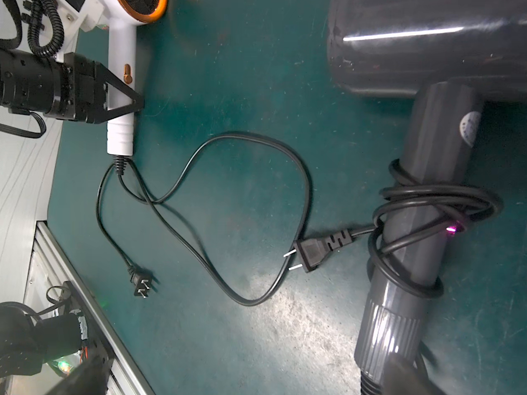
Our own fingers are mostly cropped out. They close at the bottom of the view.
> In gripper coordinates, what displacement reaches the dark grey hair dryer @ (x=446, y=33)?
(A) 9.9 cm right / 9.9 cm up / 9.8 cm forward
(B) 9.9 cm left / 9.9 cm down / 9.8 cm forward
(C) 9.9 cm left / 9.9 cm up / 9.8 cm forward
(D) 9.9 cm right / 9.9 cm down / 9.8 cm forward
A
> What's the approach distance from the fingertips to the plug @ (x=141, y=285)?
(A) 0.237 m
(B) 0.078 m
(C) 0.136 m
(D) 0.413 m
A
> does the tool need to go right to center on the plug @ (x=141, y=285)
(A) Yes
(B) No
B
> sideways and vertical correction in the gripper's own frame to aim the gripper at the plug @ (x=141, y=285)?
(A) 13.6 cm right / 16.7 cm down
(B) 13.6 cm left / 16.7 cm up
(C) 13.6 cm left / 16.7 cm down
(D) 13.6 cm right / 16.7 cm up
C
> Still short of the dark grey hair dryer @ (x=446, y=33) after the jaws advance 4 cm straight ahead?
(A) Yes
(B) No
A
